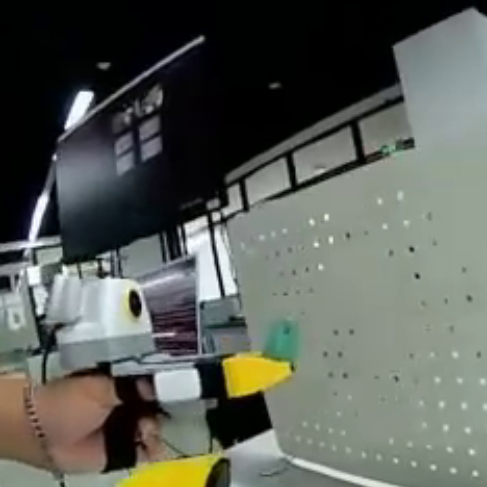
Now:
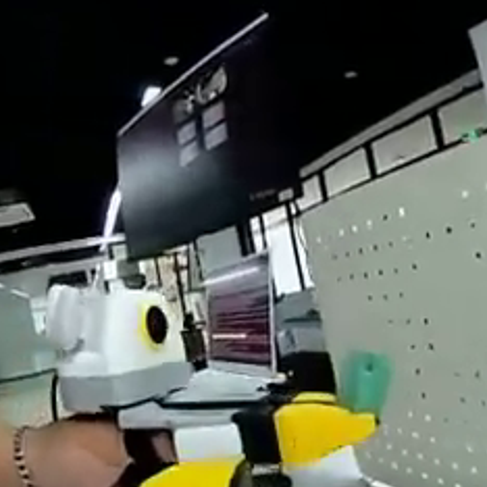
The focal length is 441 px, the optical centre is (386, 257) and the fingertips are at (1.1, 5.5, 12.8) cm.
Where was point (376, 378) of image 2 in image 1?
[291, 339]
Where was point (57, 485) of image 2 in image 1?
[59, 427]
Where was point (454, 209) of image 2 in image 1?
[370, 214]
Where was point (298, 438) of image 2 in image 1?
[239, 377]
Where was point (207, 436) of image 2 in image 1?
[178, 377]
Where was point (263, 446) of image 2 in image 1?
[215, 383]
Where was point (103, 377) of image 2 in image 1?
[100, 340]
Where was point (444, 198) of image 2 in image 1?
[361, 205]
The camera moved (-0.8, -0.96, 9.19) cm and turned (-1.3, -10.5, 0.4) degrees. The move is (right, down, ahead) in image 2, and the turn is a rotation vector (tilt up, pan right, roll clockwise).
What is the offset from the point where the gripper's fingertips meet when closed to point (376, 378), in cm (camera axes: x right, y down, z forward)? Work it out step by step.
Match in image 1: (291, 339)
Lens distortion: small
Without the rotation = (291, 339) rotated by (1.3, 10.5, -0.4) degrees = (374, 327)
Shift in y = 327 - 378 = -51 px
Pixels from centre = 327 - 257 = 70 px
Depth = (focal length * move down - pixels from centre * move ahead) / shift = (441 * (-0.96) - 70 * 9.19) / (-51) = (-423.36 - 643.3) / (-51) = -1066.66 / (-51) = 20.9 cm
Right of the camera = (x - centre x) * depth / focal length = (376 - 386) * 20.9 / 441 = -0.5 cm
Down from the camera = (y - centre y) * depth / focal length = (378 - 257) * 20.9 / 441 = 5.7 cm
Offset = (right, down, depth) - fingertips = (-0.5, 5.7, 20.9) - (1.1, 5.5, 12.8) = (-1.6, 0.2, 8.1) cm
Is that point where the fingertips would close? no
